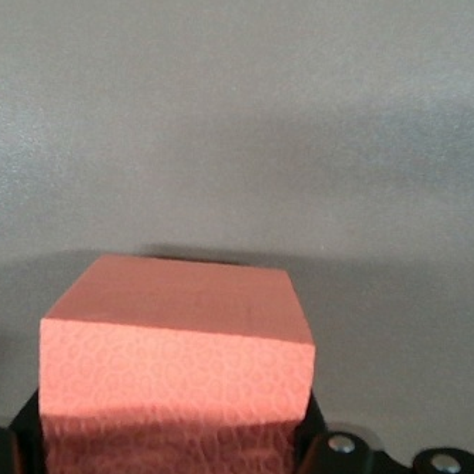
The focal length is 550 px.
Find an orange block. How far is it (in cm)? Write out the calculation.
Position in the image: (178, 362)
Edge pixels: (40, 394), (308, 396)
Span in pixels = sqrt((308 - 40)^2 + (396 - 394)^2) = 268 px
Physical span: about 5.9 cm
Distance = focal length * physical span / span in pixels = 550 * 5.9 / 268 = 12.1 cm
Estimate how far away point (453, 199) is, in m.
0.202
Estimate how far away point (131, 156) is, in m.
0.200
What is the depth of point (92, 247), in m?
0.203
